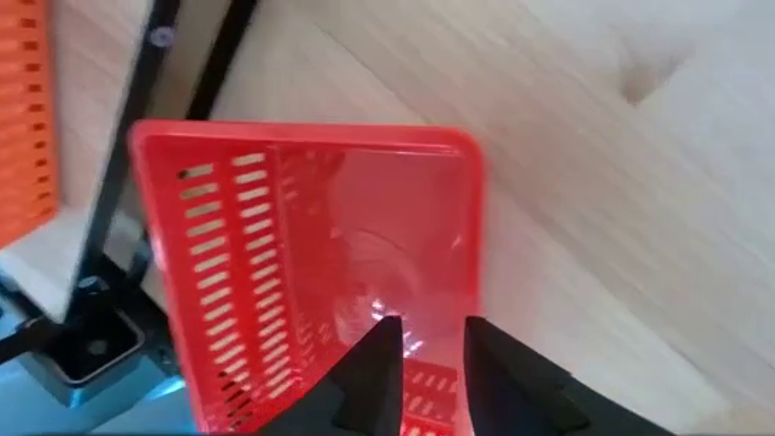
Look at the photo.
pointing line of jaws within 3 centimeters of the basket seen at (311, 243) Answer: no
